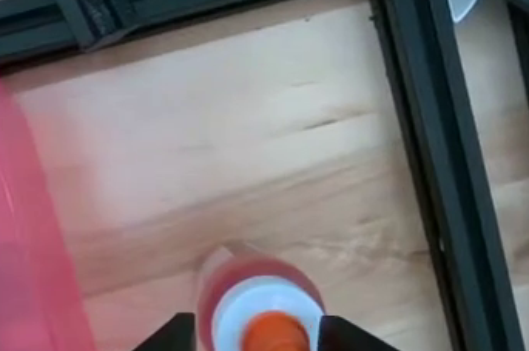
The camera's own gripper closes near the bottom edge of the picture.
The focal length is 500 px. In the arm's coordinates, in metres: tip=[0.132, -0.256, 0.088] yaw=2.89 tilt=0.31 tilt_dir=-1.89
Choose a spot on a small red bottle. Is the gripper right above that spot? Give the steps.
Small red bottle: pixel (261, 340)
Going straight down, the gripper lands at: (260, 334)
Gap right in the image ≈ -0.001 m
Gap up in the image ≈ -0.001 m
Image right, in the arm's axes = (cos(yaw), sin(yaw)) = (cos(2.89), sin(2.89)) = (-0.969, 0.249)
Image up, in the arm's axes = (-sin(yaw), cos(yaw)) = (-0.249, -0.969)
Move = gap right × image right + gap up × image up = -0.001 × (-0.969, 0.249) + (-0.001) × (-0.249, -0.969) = (0.001, 0.001) m
Target = tip + move = (0.132, -0.256) + (0.001, 0.001) = (0.133, -0.255) m
Length of the move = √(0.001² + 0.001²) = 0.001 m
Lined up (within 0.02 m)? 0.001 < 0.02, so yes
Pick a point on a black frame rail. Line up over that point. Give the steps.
Black frame rail: pixel (443, 202)
Going straight down, the gripper lands at: (260, 334)
Gap right in the image ≈ 0.082 m
Gap up in the image ≈ 0.033 m
Image right, in the arm's axes = (cos(yaw), sin(yaw)) = (cos(2.89), sin(2.89)) = (-0.969, 0.249)
Image up, in the arm's axes = (-sin(yaw), cos(yaw)) = (-0.249, -0.969)
Move = gap right × image right + gap up × image up = 0.082 × (-0.969, 0.249) + 0.033 × (-0.249, -0.969) = (-0.088, -0.012) m
Target = tip + move = (0.132, -0.256) + (-0.088, -0.012) = (0.044, -0.268) m
Length of the move = √((-0.088)² + (-0.012)²) = 0.089 m
Lined up to begin with (within 0.02 m)? 0.089 ≥ 0.02, so no
